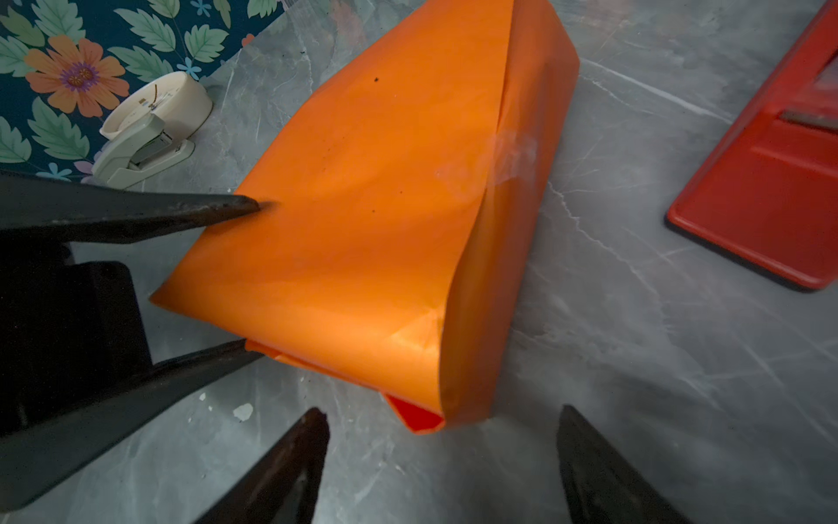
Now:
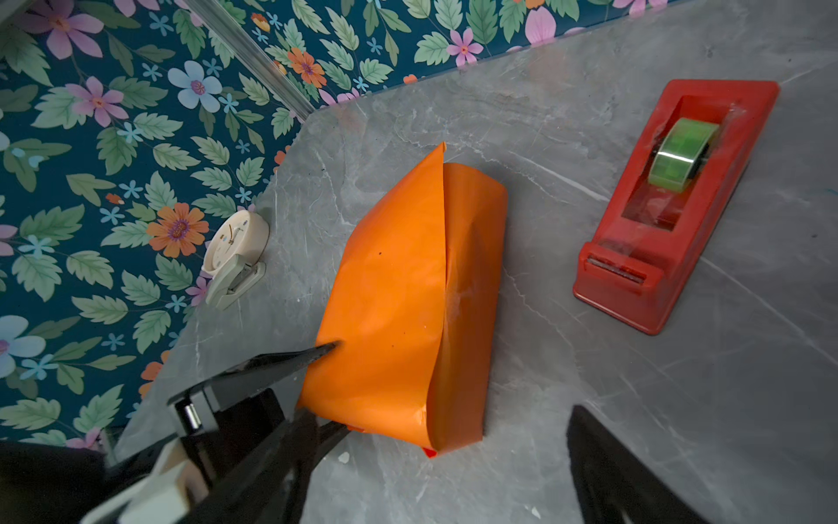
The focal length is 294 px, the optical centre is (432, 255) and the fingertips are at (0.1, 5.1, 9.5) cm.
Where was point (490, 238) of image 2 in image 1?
[552, 112]
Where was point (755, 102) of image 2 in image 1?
out of view
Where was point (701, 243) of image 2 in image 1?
out of view
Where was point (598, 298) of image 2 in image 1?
[719, 222]
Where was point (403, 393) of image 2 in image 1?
[388, 283]
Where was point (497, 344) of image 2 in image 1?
[528, 277]
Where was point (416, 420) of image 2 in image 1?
[410, 338]
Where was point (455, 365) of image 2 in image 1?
[492, 261]
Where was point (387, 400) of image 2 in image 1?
[350, 294]
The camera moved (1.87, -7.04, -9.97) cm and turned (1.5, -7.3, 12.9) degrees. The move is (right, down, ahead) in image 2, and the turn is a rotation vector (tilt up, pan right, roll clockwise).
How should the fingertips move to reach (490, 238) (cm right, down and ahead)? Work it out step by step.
Same point in image 1: (552, 112)
Lens distortion: small
Corrected for the turn = (552, 112) rotated by (-1.5, 7.3, -12.9) degrees = (559, 86)
Parallax in y = 86 - 238 = -152 px
Pixels from centre = 86 - 255 = -169 px
Depth = (focal length * move down - pixels from centre * move ahead) / parallax = (294 * (-7.04) - (-169) * (-9.97)) / (-152) = (-2069.76 - 1684.93) / (-152) = -3754.69 / (-152) = 24.7 cm
Right of the camera = (x - centre x) * depth / focal length = (490 - 432) * 24.7 / 294 = 4.9 cm
Down from the camera = (y - centre y) * depth / focal length = (238 - 255) * 24.7 / 294 = -1.4 cm
Offset = (right, down, depth) - fingertips = (4.9, -1.4, 24.7) - (0.1, 5.1, 9.5) = (4.8, -6.5, 15.2) cm
Between the fingers? no
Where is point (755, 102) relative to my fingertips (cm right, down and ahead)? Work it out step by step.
Same point in image 1: out of view, so can't triangulate
Depth ~ 17.4 cm
Right of the camera ~ 19.2 cm
Down from the camera ~ -8.5 cm
Offset = (right, down, depth) - fingertips = (19.2, -8.5, 17.4) - (0.1, 5.1, 9.5) = (19.1, -13.6, 7.9) cm
Between the fingers? no
